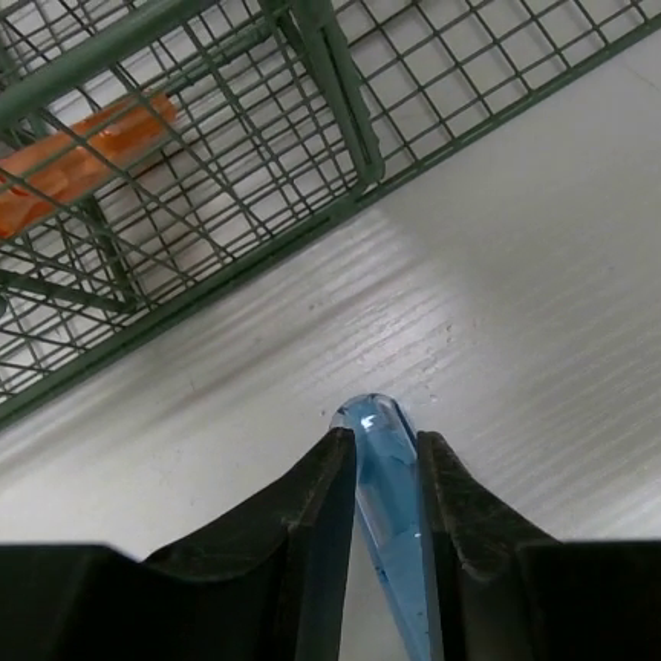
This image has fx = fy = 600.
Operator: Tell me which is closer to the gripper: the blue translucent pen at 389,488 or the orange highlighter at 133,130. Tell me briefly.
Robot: The blue translucent pen is nearest.
